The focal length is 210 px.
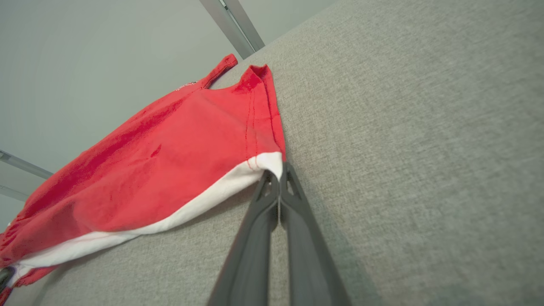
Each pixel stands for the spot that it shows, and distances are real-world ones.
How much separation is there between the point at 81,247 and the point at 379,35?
29.0cm

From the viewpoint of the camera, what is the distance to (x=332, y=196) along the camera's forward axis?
0.323 ft

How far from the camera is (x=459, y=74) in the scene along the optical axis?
0.330 feet

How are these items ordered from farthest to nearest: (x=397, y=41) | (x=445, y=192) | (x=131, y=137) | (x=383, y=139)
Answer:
1. (x=131, y=137)
2. (x=397, y=41)
3. (x=383, y=139)
4. (x=445, y=192)

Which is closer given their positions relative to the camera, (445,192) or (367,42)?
(445,192)

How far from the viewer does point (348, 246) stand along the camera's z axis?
8.4 cm

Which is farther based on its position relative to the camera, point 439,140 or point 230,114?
point 230,114

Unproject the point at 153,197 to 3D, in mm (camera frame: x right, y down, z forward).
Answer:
(-87, 34, 153)

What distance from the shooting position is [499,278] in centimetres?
5.9

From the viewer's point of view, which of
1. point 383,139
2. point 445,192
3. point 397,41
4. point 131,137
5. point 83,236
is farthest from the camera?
point 131,137

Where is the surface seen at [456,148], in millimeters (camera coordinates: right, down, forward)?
(76, -1, 84)

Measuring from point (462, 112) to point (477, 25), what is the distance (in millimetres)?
65

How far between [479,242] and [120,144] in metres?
0.275

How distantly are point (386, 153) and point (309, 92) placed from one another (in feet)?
0.237

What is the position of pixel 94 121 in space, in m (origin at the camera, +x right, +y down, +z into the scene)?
(-0.533, -0.091, 0.613)

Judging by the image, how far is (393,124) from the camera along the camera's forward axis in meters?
0.103

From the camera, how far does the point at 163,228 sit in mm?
142

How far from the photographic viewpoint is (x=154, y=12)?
44.6cm

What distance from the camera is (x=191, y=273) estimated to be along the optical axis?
114 mm

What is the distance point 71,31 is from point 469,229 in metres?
0.706

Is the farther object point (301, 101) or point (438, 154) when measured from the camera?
point (301, 101)

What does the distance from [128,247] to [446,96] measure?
0.732ft

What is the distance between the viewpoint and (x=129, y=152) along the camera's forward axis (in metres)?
0.208
